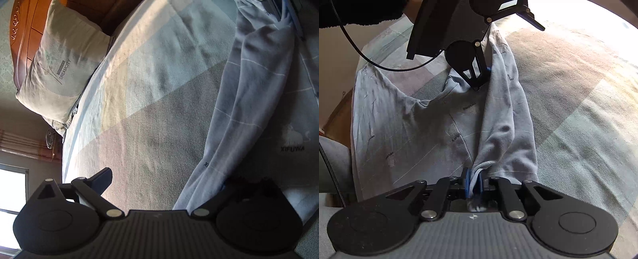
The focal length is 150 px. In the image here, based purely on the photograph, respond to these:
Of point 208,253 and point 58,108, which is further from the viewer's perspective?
point 58,108

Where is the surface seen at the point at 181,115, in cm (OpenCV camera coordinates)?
(2.6, -2.1, 16.8)

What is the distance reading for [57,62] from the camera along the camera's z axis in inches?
16.80

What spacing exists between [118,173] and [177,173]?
13.5 centimetres

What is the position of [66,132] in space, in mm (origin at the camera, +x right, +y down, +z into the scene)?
(-772, -19, 1077)

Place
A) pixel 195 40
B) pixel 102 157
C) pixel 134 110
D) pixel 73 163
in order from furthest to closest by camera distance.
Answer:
pixel 73 163, pixel 102 157, pixel 134 110, pixel 195 40

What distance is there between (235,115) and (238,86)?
0.083 ft

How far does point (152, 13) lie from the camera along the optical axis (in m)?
0.279

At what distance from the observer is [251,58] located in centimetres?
9.3

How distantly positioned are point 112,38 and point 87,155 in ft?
1.403

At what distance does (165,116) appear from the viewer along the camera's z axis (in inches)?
7.39

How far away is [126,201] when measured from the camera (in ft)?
0.730

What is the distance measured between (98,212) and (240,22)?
200 millimetres

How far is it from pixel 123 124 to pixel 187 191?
178 mm

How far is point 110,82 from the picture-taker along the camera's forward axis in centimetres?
36.6

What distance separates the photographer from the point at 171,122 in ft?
0.586

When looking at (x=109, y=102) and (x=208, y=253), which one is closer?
(x=208, y=253)

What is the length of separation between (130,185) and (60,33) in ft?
1.799

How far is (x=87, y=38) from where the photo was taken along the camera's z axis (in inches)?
16.04

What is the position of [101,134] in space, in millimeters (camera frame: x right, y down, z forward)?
(-138, 1, 345)

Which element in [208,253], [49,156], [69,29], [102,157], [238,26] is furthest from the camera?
[49,156]

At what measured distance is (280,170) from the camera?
81 millimetres
